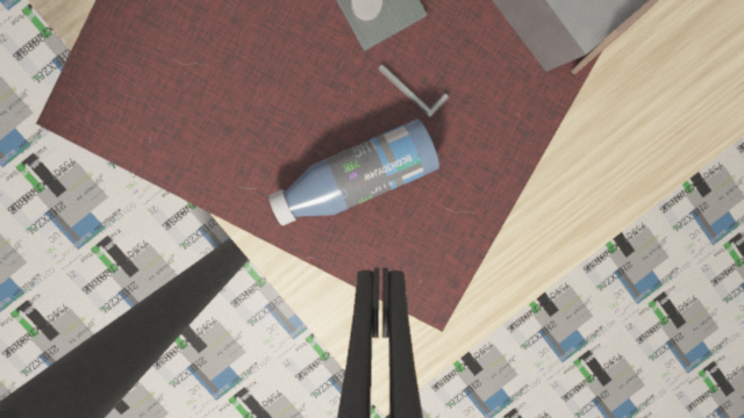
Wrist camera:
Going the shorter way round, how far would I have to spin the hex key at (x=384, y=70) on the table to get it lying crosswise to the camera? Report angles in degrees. 42 degrees
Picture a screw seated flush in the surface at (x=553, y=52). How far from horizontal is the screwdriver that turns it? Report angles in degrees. 0 degrees
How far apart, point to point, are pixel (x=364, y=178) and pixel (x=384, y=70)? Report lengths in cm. 11 centimetres
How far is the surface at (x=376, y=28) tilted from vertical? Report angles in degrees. 90 degrees
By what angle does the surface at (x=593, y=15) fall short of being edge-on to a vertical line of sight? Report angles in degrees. 90 degrees
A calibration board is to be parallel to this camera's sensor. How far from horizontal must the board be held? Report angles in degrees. 7 degrees
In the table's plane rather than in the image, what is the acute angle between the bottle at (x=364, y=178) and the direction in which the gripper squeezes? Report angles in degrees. 24 degrees
